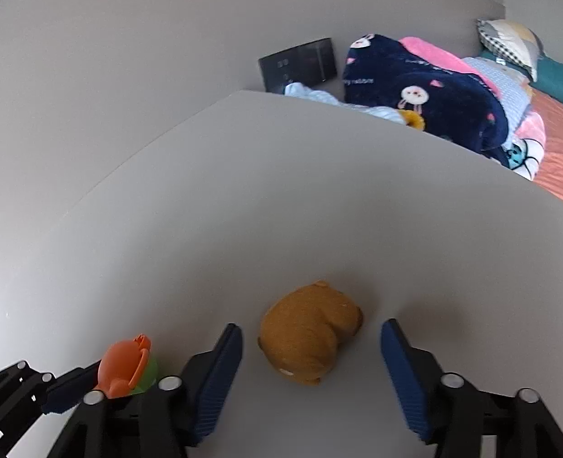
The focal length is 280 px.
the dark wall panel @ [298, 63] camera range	0.434 m
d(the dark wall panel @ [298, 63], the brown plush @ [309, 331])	0.471 m
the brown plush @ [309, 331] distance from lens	0.103 m
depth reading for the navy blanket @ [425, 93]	0.344 m
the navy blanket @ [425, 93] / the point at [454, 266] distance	0.333 m
